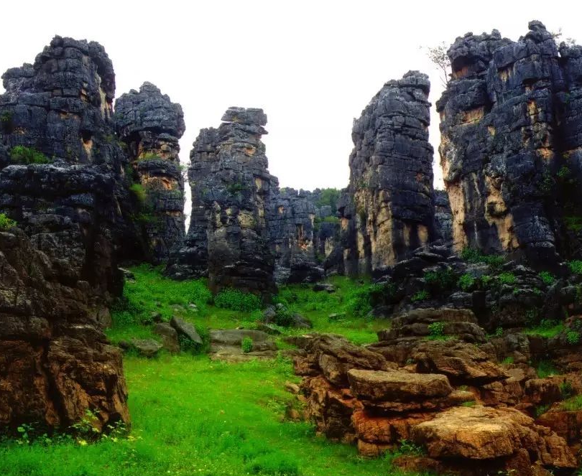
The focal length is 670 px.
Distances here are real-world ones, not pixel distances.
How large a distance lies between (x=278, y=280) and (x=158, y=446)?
39932 millimetres

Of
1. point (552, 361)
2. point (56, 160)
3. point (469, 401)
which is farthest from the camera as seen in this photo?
point (56, 160)

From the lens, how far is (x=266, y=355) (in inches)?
1014

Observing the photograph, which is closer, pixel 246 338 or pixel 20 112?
pixel 246 338

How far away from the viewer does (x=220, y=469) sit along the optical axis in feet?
37.8

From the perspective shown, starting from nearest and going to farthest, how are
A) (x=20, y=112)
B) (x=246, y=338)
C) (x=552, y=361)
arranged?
(x=552, y=361)
(x=246, y=338)
(x=20, y=112)

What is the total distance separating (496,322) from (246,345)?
1138cm

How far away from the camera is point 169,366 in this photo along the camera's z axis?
2299cm

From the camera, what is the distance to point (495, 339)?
81.7ft

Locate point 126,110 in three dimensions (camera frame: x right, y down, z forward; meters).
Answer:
(-13.93, -10.79, 56.82)

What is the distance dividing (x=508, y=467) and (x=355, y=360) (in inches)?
241

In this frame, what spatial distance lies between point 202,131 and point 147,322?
32.3 meters

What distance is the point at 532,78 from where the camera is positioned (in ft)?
128

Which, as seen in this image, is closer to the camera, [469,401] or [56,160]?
[469,401]

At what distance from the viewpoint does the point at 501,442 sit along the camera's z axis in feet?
37.5

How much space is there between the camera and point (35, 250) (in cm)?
1419

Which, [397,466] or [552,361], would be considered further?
[552,361]

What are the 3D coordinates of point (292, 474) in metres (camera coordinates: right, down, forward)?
(0.03, 4.14, 11.70)

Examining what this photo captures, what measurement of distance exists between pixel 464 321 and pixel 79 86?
2965cm

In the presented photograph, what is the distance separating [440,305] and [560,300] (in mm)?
8355

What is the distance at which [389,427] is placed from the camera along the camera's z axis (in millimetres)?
13649

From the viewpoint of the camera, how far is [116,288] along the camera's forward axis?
28.3m

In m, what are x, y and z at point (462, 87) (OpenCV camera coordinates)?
(11.17, -9.79, 43.43)
